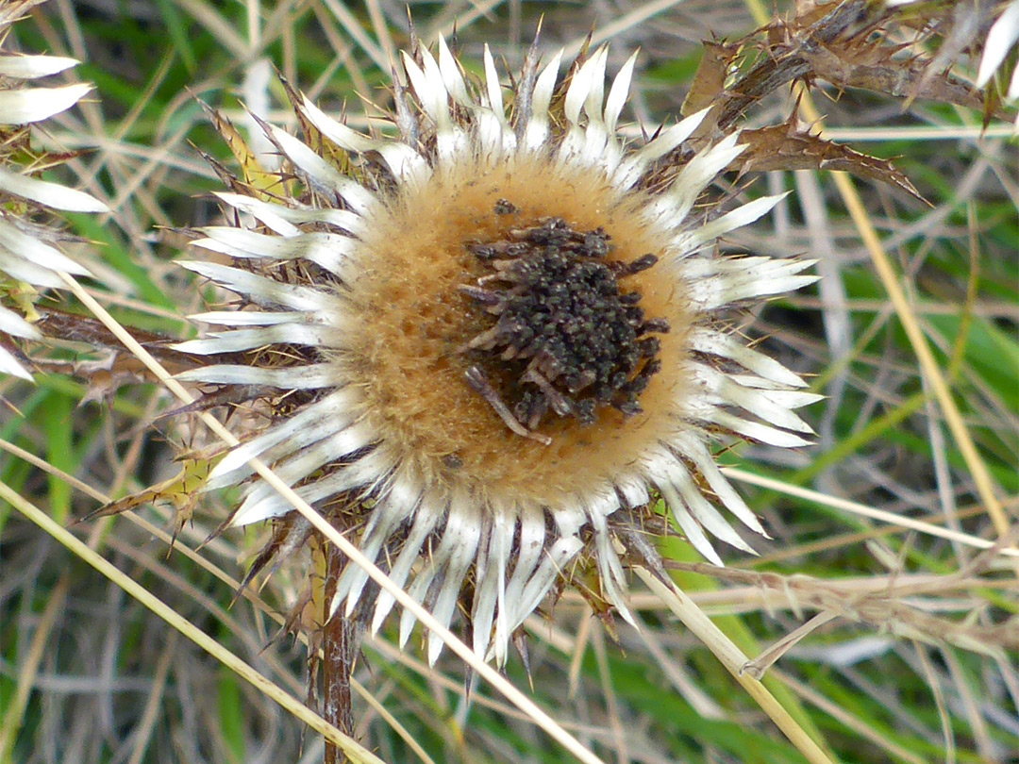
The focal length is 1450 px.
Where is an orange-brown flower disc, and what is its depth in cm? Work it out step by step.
Location: (446, 319)
Opposite edges: (441, 173), (550, 502)
Size in the image = √((550 − 441)² + (502 − 173)²) = 347 px
True size ≈ 2.1 cm
Distance from the camera = focal length × true size ÷ size in the image = 1450 × 2.1 ÷ 347 = 8.8 cm
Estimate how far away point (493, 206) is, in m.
0.09
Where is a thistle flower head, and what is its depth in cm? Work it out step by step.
Location: (493, 340)
Opposite edges: (188, 264), (804, 427)
Size in the image = √((804 − 188)² + (427 − 264)²) = 637 px
True size ≈ 3.8 cm
Distance from the camera = focal length × true size ÷ size in the image = 1450 × 3.8 ÷ 637 = 8.6 cm
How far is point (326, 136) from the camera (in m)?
0.09
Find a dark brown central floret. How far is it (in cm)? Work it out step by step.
Location: (559, 326)
Opposite edges: (508, 202), (589, 423)
Size in the image = √((589 − 508)² + (423 − 202)²) = 235 px
True size ≈ 1.4 cm
Distance from the camera = focal length × true size ÷ size in the image = 1450 × 1.4 ÷ 235 = 8.6 cm
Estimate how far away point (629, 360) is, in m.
0.09
